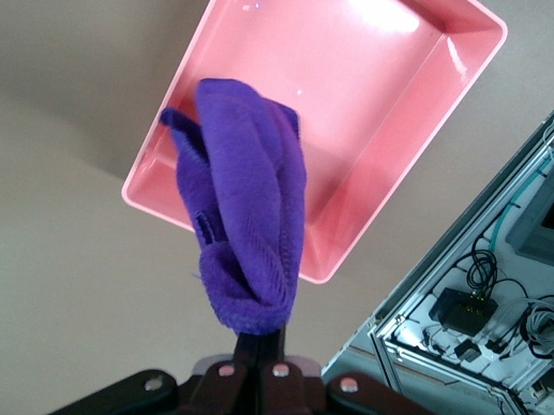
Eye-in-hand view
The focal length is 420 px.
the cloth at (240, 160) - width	0.048 meters.
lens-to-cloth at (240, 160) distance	0.158 meters.
